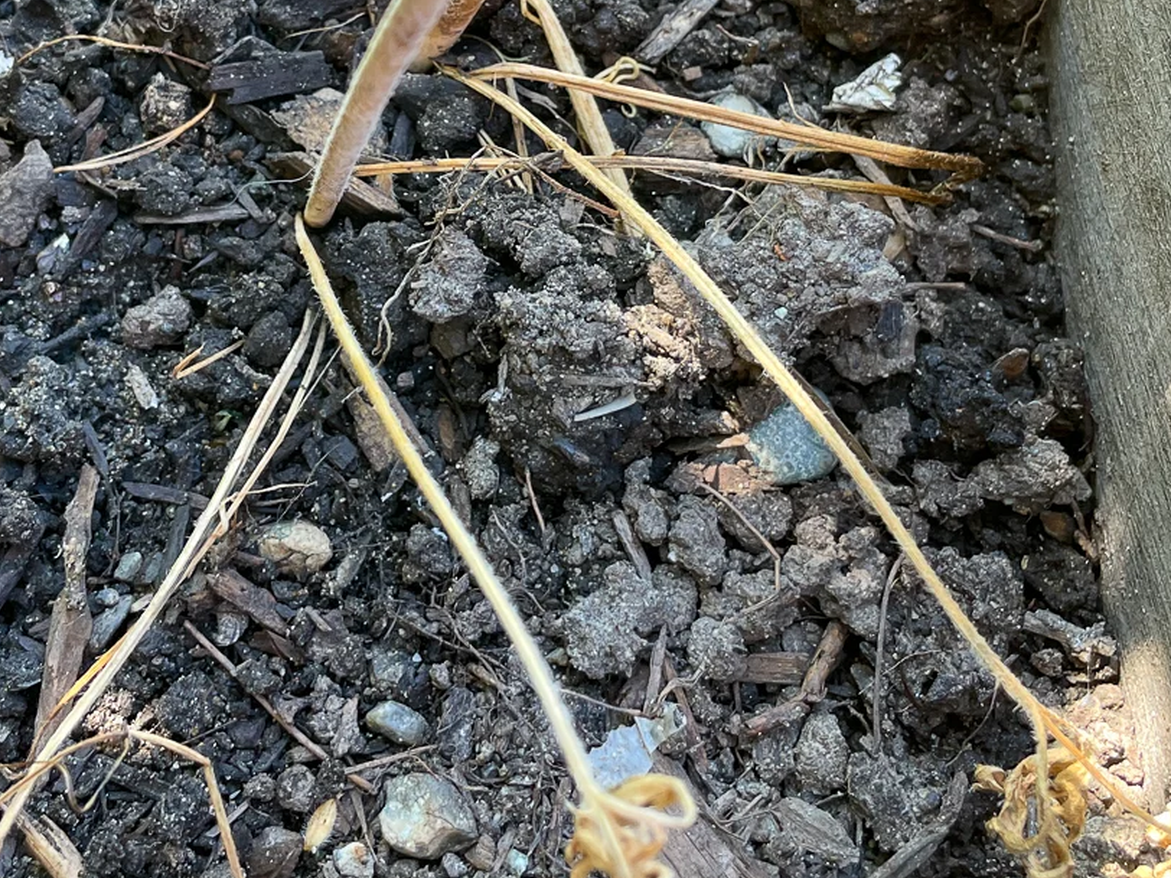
Query: Nearer to camera: the dried plant stem located at <93, 694>, or the dark bark piece located at <270, 78>?
Result: the dried plant stem
Query: Length of the straight line joining the dried plant stem located at <93, 694> and the dark bark piece located at <270, 78>, in cm?
Result: 10 centimetres
Query: From end to end, how long is the dark bark piece located at <270, 78>, in cm?
Result: 2 centimetres
